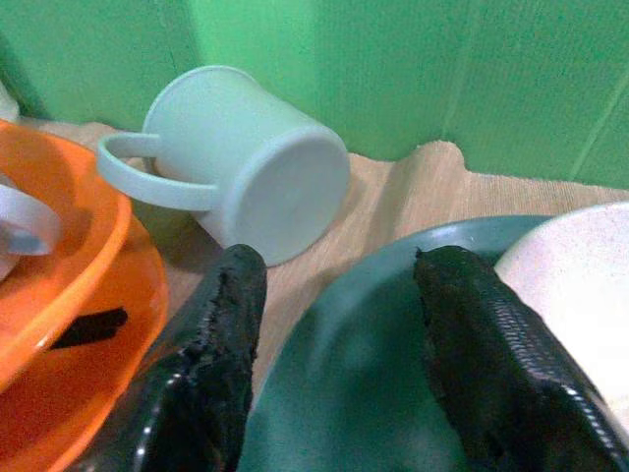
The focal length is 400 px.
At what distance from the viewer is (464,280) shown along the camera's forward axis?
7.6cm

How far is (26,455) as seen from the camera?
4.74 inches

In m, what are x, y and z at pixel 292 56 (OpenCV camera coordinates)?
(-0.012, -0.099, 0.225)

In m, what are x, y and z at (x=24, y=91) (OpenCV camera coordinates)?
(-0.221, -0.107, 0.304)

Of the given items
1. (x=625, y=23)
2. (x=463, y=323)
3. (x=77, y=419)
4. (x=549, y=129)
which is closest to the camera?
(x=463, y=323)

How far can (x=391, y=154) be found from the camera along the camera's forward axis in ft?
0.80

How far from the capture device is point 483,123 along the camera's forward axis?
0.22 m

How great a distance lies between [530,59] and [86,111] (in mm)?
295

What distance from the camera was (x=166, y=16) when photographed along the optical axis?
0.23 meters

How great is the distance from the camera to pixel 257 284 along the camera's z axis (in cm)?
9.1

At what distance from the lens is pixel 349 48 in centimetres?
21.2

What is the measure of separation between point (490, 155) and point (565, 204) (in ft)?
0.16

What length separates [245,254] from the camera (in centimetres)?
9.3

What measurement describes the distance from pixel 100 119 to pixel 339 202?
8.23 inches

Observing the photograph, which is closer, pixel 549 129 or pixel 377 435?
pixel 377 435

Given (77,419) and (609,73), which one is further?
(609,73)

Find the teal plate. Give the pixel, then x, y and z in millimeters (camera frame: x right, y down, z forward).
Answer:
(345, 393), at (11, 55, 133)

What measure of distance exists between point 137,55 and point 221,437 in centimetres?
25.8
